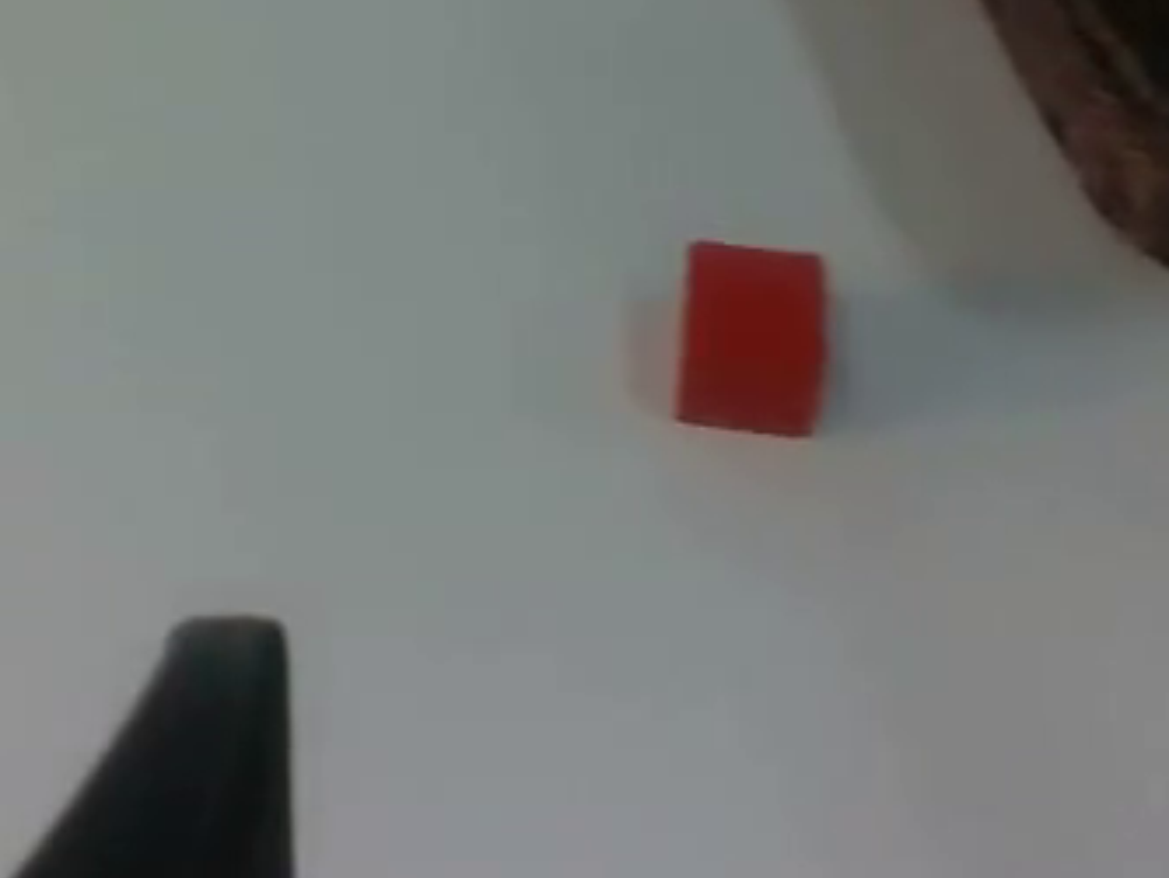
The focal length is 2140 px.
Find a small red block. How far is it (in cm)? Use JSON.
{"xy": [757, 351], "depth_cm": 44.0}
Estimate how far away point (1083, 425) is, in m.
0.462
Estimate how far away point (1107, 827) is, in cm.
40.4
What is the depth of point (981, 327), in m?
0.479
